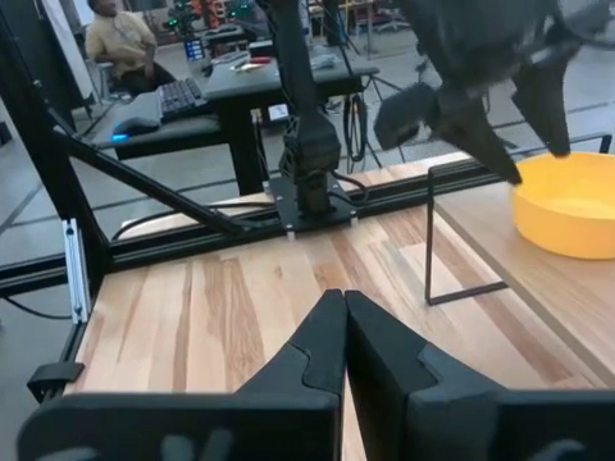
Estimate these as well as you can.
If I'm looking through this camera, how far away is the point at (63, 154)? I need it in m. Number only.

0.566

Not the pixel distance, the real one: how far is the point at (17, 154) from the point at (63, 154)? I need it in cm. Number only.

465.2

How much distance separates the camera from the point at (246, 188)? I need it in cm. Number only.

120.1

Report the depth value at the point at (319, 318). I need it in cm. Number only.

8.6

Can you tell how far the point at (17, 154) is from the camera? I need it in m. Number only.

4.289

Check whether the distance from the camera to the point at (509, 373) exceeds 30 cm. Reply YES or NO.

YES.

